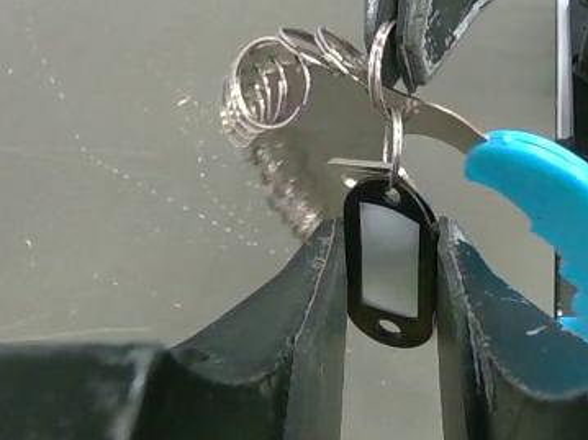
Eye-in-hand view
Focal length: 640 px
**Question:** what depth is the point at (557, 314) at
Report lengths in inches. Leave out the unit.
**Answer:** 16.2

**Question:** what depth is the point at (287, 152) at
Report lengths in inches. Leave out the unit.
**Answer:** 6.3

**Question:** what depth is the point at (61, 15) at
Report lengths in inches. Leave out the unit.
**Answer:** 24.9

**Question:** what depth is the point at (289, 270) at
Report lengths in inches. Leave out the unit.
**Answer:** 4.5

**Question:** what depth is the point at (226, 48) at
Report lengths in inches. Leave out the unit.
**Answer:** 22.9

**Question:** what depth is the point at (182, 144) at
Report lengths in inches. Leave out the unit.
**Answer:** 20.8

